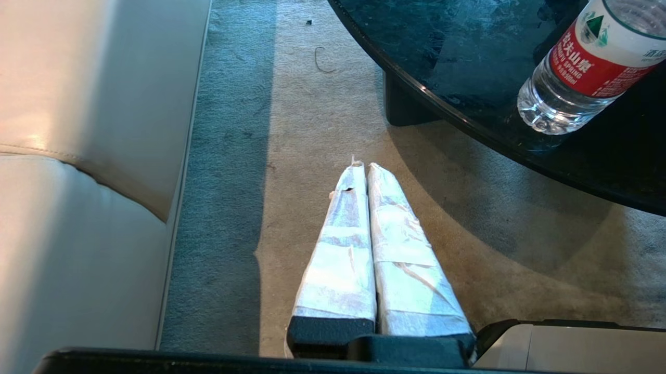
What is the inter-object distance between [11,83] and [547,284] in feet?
3.003

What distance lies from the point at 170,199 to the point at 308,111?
1.390ft

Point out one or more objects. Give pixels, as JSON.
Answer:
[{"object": "water bottle", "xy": [583, 67]}]

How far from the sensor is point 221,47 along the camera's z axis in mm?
950

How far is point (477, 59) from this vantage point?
0.356 meters

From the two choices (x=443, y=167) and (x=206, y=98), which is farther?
(x=206, y=98)

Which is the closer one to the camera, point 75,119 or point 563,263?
point 75,119

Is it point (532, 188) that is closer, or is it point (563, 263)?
point (563, 263)

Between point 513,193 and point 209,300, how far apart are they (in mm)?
709

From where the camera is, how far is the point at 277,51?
939mm

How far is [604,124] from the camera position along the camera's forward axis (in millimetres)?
326

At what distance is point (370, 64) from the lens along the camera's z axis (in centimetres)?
91.5

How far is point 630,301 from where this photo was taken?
0.681 m

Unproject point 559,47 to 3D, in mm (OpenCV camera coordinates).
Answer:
(179, -117, 264)

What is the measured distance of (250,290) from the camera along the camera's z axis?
2.294 feet

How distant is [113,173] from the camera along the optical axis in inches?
16.34

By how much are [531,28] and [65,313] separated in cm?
57.7

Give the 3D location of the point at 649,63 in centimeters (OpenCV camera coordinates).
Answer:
(21.1, -8.7, 22.2)
